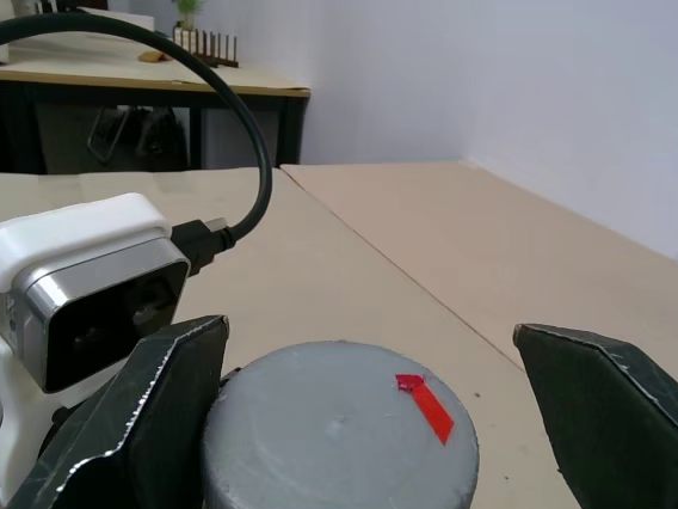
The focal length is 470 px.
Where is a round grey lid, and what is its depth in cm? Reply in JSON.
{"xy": [315, 439], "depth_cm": 7.3}
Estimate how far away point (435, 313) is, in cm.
41.6
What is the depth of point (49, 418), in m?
0.152
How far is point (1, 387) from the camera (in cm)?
13.9
